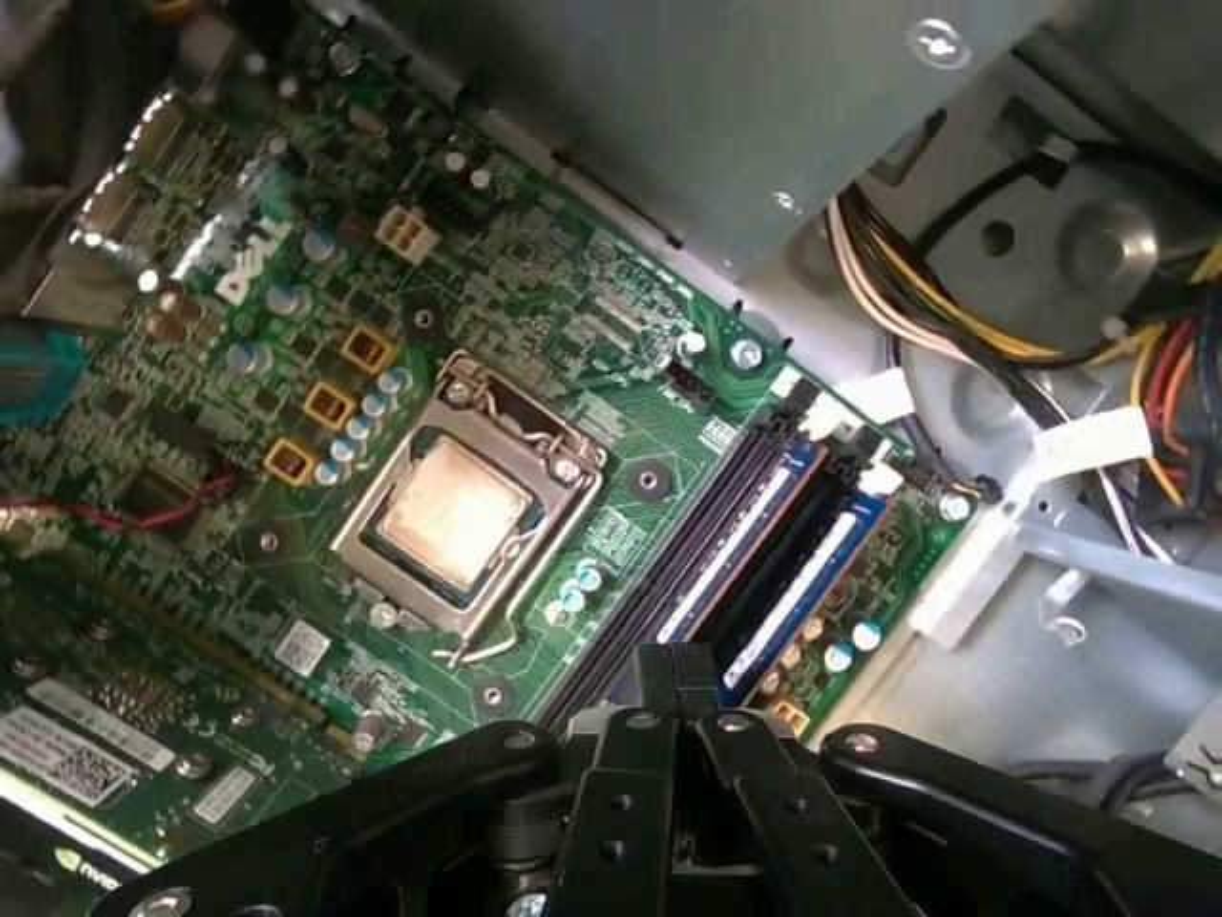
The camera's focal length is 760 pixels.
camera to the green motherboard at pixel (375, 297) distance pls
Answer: about 20.3 cm
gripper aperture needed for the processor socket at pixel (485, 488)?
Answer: about 5.0 cm
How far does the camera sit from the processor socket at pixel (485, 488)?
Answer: about 20.3 cm
